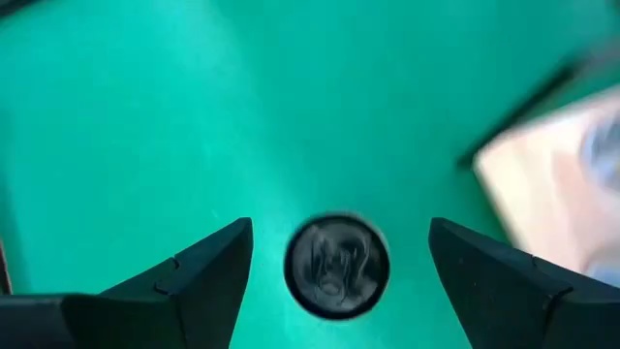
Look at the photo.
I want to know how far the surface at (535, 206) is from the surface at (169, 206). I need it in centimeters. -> 33.7 centimeters
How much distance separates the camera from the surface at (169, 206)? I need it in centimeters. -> 33.0 centimeters
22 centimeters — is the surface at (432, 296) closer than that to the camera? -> no
